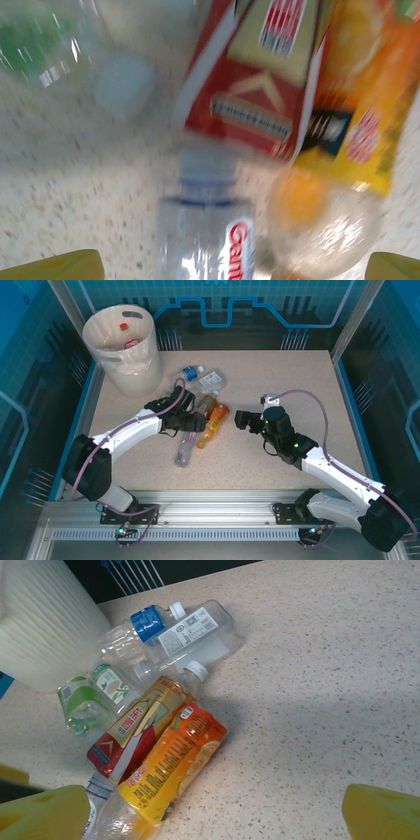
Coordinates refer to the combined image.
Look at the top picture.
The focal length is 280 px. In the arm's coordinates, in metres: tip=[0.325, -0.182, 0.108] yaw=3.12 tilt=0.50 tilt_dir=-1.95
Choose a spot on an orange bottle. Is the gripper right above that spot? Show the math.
Orange bottle: at (345, 156)
Going straight down, the gripper lands at: (217, 233)
Error right in the image: about 0.061 m
Error up in the image: about 0.037 m
Image right, in the arm's axes = (cos(yaw), sin(yaw)) = (cos(3.12), sin(3.12)) = (-1.000, 0.022)
Image up, in the arm's axes = (-sin(yaw), cos(yaw)) = (-0.022, -1.000)
Move = error right * image right + error up * image up = 0.061 * (-1.000, 0.022) + 0.037 * (-0.022, -1.000) = (-0.062, -0.036) m
Target = tip + move = (0.325, -0.182) + (-0.062, -0.036) = (0.263, -0.218) m
Distance to move = sqrt((-0.062)^2 + (-0.036)^2) = 0.072 m
Lined up (within 0.02 m)? 0.072 >= 0.02, so no
